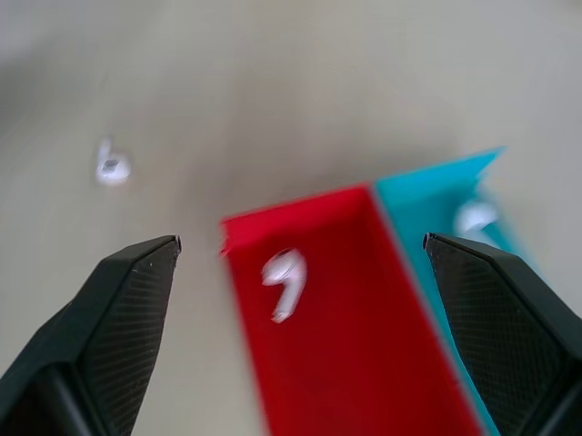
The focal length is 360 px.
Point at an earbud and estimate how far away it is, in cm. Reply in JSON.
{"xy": [283, 273], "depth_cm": 20.0}
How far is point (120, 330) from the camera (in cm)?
6.4
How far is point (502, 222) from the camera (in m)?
0.24
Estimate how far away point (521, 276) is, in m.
0.07
